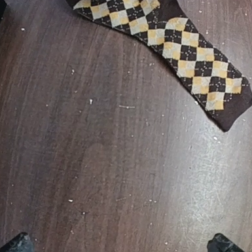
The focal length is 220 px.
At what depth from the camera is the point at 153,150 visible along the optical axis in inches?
10.13

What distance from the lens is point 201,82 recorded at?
0.270m

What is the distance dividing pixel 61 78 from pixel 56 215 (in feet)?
0.563

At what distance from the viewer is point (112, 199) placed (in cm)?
24.6

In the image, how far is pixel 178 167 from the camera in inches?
10.03

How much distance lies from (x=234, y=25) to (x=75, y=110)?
0.273m

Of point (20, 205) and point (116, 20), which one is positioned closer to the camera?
point (20, 205)

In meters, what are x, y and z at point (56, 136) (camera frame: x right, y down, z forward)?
(-0.085, 0.013, 0.257)

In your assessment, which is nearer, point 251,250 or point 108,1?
point 251,250

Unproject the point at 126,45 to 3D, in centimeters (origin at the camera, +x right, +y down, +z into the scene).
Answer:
(0.0, -10.7, 28.1)

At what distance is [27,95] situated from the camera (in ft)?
0.870

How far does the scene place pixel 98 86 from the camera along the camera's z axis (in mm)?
269

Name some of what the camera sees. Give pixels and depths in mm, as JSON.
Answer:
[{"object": "socks", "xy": [178, 39], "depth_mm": 279}]

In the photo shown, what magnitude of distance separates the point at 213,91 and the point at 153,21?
0.405 ft

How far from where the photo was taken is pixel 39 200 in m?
0.243

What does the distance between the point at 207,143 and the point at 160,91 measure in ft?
0.285

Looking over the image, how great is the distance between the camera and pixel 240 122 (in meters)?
0.267
